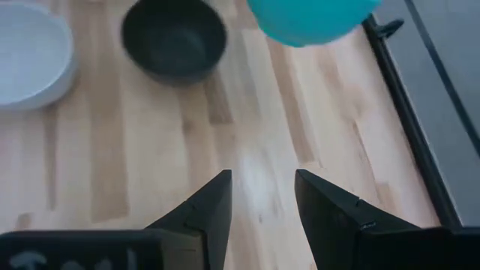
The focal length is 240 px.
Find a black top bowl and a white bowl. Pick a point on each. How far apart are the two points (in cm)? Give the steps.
Black top bowl: at (174, 33), depth ≈ 40.7 cm
White bowl: at (37, 57), depth ≈ 37.7 cm
Offset in the image plane ≈ 21.2 cm
Depth offset = 40.7 - 37.7 = 3.0 cm
Straight-line distance = sqrt(offset in the image plane^2 + depth offset^2) = sqrt(21.2^2 + 3.0^2) = 21.4 cm
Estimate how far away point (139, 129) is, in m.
0.37
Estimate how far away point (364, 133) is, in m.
0.44
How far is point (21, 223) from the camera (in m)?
0.31
